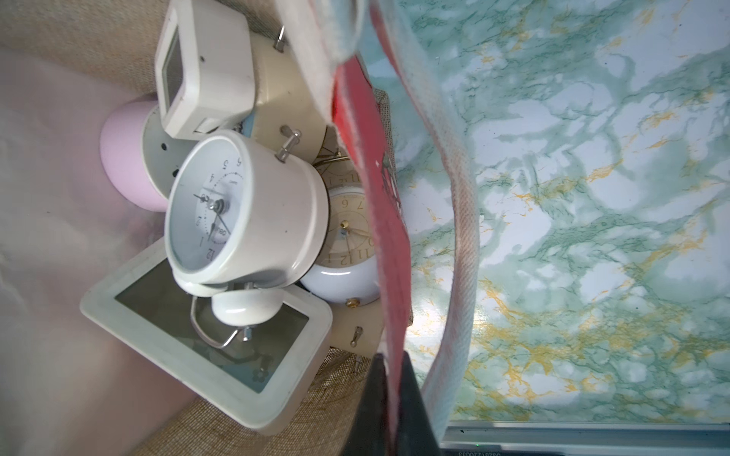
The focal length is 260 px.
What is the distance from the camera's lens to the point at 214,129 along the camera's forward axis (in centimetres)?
16.8

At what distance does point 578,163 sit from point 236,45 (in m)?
0.315

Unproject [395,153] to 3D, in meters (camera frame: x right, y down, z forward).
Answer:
(0.025, -0.077, 0.294)

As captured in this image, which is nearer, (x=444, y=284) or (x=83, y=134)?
(x=83, y=134)

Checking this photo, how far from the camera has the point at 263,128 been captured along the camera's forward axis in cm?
16.5

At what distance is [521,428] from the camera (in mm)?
297

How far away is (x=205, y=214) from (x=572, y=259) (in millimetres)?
337

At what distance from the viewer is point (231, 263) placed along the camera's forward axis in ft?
0.413

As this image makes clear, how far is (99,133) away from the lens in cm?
17.8

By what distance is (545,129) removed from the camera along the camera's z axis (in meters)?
0.268

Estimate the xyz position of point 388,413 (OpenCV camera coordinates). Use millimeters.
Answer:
(4, 47, 68)

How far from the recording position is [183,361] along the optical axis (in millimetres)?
142

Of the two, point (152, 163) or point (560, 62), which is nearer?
point (152, 163)

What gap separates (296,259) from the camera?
15.4cm

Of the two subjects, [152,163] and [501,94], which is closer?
[152,163]

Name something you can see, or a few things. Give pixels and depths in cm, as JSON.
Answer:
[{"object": "white twin-bell clock", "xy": [245, 205], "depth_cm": 12.2}]

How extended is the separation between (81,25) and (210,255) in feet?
0.443

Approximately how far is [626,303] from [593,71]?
22.7 cm
